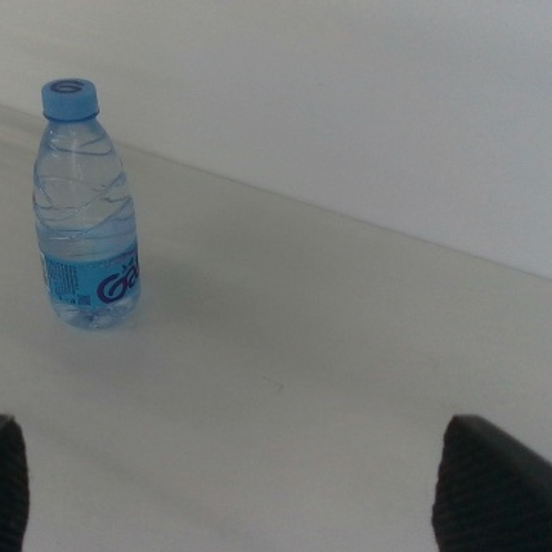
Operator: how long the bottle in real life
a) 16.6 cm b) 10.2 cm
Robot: a) 16.6 cm
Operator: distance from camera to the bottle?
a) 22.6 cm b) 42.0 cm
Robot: b) 42.0 cm
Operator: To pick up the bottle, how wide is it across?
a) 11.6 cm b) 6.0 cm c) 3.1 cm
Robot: b) 6.0 cm
